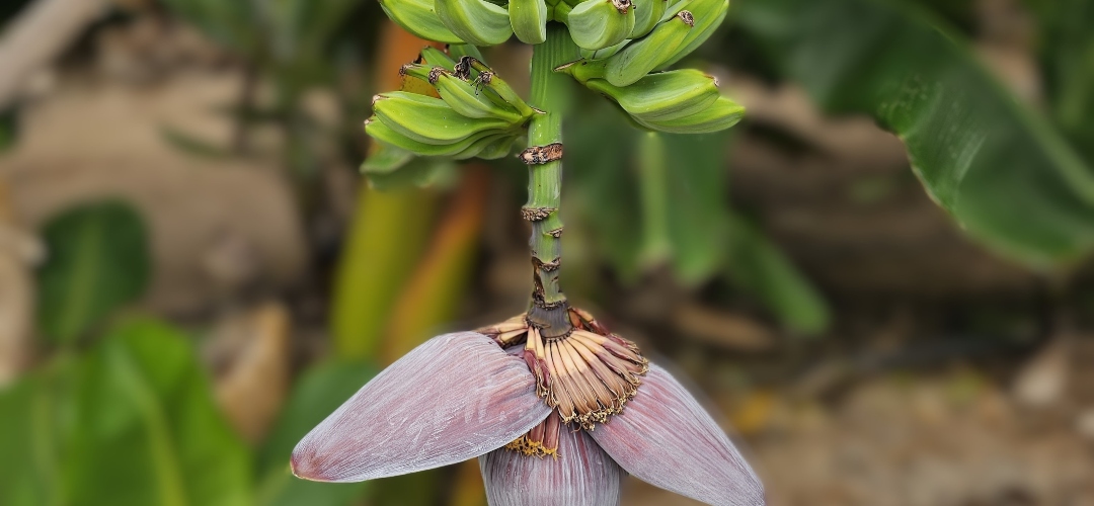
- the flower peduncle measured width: 2.0 cm
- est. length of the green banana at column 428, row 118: 9.2 cm
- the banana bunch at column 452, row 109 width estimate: 7.4 cm
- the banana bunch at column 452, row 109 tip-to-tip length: 10.8 cm
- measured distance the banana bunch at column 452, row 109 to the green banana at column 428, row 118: 1.7 cm
